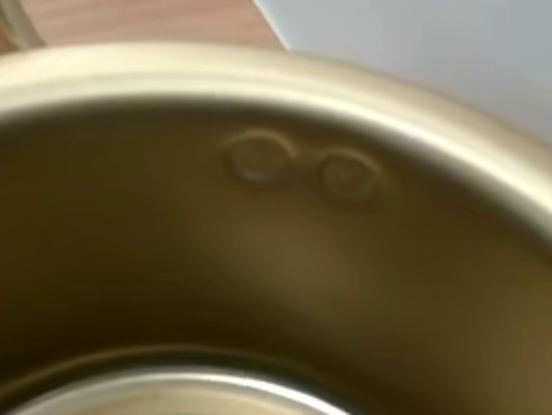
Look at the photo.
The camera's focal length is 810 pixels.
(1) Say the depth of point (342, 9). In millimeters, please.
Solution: Roughly 208mm from the viewpoint.
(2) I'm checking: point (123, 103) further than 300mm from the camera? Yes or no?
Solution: no
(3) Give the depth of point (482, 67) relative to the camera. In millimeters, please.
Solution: It's roughly 160mm from the lens.
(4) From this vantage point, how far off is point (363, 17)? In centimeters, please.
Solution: Maybe 20.0cm.
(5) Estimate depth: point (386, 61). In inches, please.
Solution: Approximately 7.6in.
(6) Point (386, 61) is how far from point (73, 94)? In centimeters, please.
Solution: Somewhere around 9.4cm.
